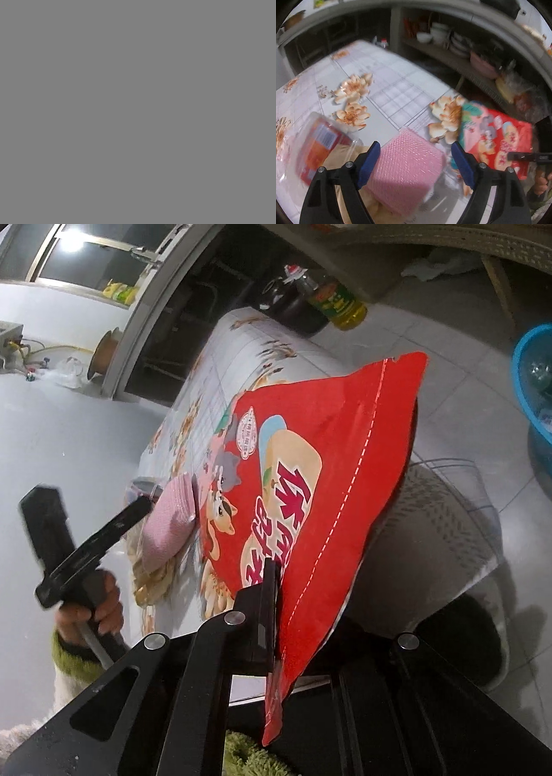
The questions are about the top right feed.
Straight-line distance, the beige rag at pixel column 344, row 155 to the spot at column 461, row 155: 5.1 inches.
In this image, the depth of the spot at column 368, row 143 is roughly 6.0 inches.
distance from the spot at column 452, row 99 to the spot at column 353, row 180 is roughly 8.8 inches
Along the camera's viewing axis, the spot at column 461, row 155 is 3.4 inches out.
The estimated depth of the beige rag at pixel column 344, row 155 from the camera is 4.0 inches.
The z-distance from the camera to the spot at column 353, row 180 is 2.2 inches.
The spot at column 360, row 176 has a depth from the camera of 2.4 inches.
A string stretched from the spot at column 368, row 143 to the spot at column 360, row 176 would measure 3.8 inches.
